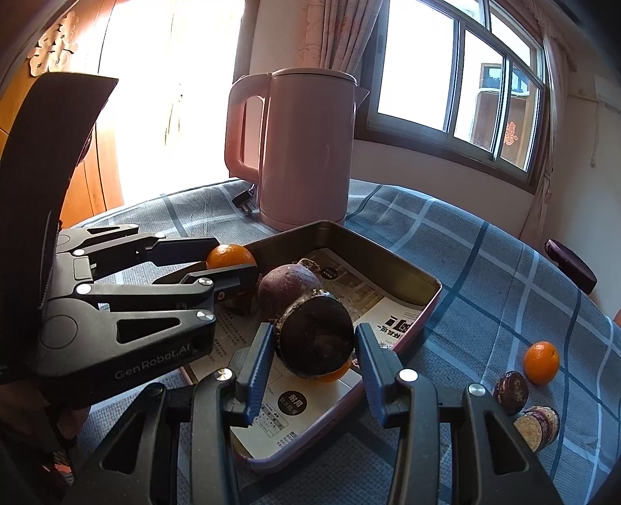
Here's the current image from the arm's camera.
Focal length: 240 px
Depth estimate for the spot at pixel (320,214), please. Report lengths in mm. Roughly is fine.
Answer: 323 millimetres
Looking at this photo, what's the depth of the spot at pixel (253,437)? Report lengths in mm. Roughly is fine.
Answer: 114 millimetres
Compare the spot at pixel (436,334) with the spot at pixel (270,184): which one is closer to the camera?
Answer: the spot at pixel (436,334)
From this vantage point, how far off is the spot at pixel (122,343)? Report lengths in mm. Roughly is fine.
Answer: 61 millimetres
